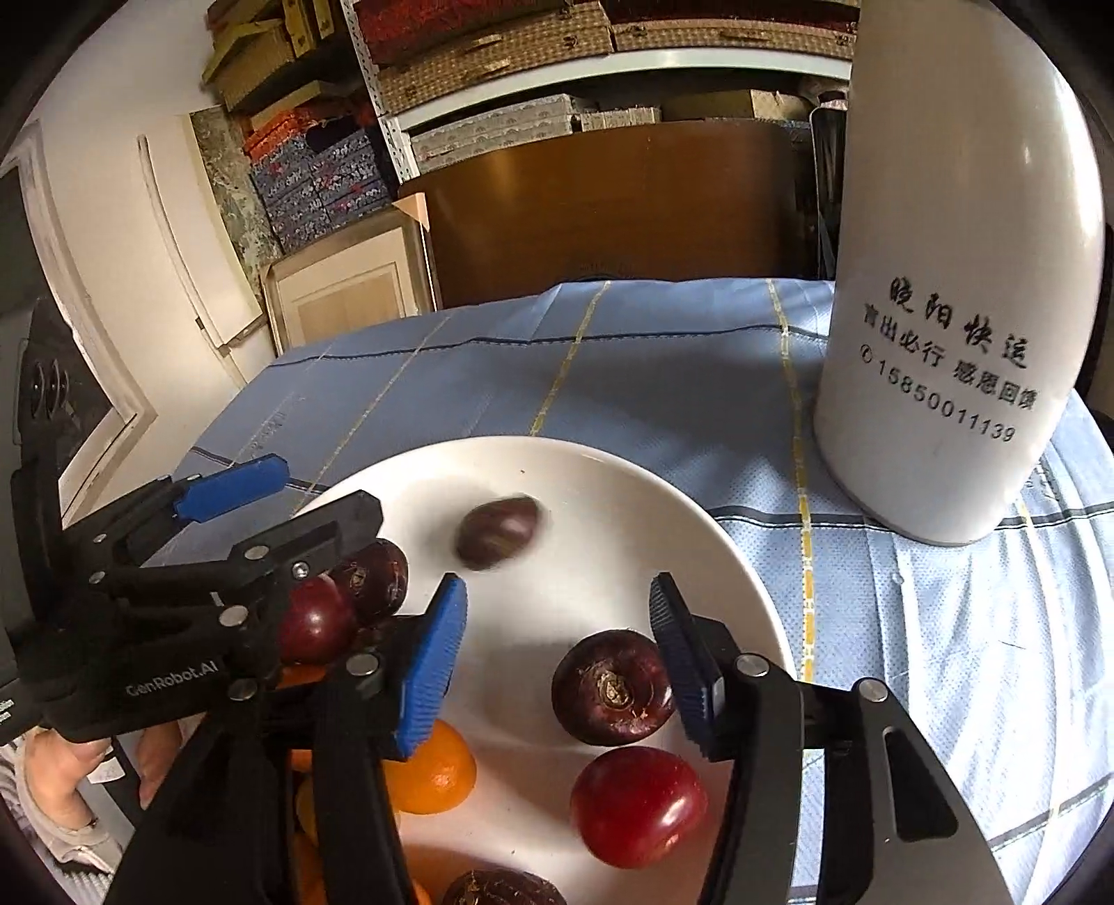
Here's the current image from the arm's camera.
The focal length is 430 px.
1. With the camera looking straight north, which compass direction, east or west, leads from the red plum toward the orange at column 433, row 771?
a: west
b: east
a
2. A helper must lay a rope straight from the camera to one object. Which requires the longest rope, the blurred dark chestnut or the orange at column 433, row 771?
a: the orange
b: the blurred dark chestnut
b
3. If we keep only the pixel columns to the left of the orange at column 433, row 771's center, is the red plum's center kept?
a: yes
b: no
b
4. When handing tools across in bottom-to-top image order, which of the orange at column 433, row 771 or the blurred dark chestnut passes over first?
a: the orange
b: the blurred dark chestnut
a
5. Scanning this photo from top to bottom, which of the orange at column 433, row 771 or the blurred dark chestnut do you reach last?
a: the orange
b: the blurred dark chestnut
a
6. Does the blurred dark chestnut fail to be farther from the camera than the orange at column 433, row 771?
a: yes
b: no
b
